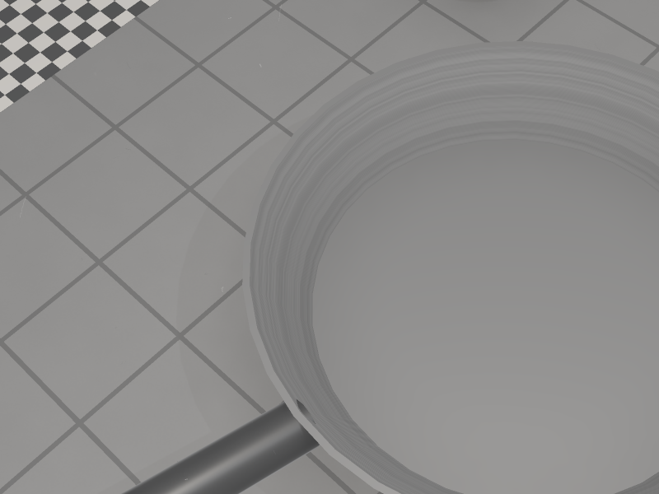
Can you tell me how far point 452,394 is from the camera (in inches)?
17.60

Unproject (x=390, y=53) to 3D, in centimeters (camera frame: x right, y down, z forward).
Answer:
(3.2, -10.3, 55.9)

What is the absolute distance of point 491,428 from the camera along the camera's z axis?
0.438 metres

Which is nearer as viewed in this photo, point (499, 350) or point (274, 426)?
point (274, 426)

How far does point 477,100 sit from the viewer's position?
510 mm

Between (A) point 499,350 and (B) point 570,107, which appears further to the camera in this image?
(B) point 570,107

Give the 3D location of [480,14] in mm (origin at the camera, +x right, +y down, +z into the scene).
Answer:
(82, -126, 572)

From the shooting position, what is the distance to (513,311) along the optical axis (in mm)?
468

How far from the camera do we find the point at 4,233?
506 mm

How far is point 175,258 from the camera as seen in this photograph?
0.495 meters

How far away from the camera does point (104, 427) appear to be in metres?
0.449

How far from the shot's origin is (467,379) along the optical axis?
451 mm

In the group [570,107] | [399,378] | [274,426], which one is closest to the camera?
[274,426]

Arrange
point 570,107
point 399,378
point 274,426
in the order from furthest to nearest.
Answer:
point 570,107, point 399,378, point 274,426

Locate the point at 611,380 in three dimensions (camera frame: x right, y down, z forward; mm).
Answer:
(120, 57, 448)

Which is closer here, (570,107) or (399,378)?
(399,378)

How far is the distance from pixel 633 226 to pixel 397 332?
4.86 inches

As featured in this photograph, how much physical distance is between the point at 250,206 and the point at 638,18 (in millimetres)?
236

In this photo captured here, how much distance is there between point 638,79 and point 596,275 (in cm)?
9.4

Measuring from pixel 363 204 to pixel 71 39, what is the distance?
1061mm

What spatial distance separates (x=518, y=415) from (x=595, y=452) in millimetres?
34

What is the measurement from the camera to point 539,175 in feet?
1.664

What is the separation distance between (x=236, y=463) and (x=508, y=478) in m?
0.115
